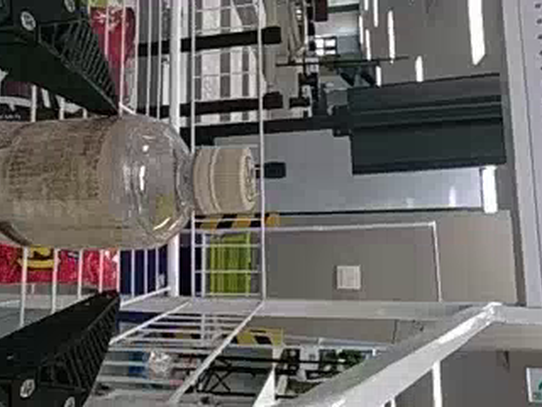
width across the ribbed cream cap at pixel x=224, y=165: 0.028 m.
